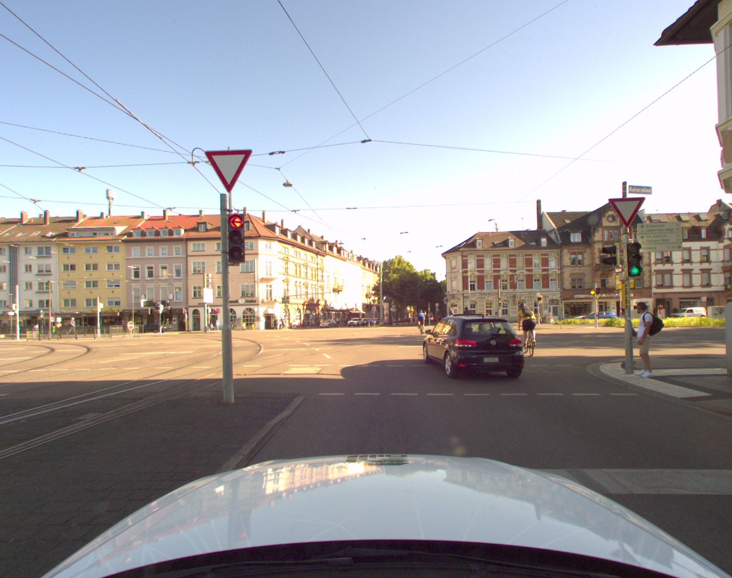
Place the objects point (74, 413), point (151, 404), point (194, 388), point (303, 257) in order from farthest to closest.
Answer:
point (303, 257)
point (194, 388)
point (151, 404)
point (74, 413)

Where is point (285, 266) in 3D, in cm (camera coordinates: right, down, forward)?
(-1338, -354, 6301)

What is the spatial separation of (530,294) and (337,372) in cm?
5420

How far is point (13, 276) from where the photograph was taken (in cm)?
5962

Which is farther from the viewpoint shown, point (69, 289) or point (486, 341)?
point (69, 289)

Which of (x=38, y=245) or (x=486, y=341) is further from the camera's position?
(x=38, y=245)

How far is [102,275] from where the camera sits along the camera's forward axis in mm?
59403

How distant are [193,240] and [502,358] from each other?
60184 millimetres

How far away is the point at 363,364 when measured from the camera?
10.9 m

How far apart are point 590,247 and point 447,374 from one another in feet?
193

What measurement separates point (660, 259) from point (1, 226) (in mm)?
107846

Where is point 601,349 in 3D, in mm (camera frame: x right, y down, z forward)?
(9076, 2335, 14069)

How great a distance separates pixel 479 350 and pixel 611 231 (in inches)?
2392

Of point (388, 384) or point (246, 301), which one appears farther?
point (246, 301)

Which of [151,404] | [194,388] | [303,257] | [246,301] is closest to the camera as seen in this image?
[151,404]

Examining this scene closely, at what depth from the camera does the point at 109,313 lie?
189 ft

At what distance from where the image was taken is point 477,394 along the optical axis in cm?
696

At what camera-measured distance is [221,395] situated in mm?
6668

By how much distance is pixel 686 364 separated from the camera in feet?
30.8

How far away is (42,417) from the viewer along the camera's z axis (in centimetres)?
548

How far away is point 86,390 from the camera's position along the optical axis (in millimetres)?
7600

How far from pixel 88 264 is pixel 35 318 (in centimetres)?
1372

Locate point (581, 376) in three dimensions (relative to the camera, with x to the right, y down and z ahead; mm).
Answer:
(5110, 2053, 8621)
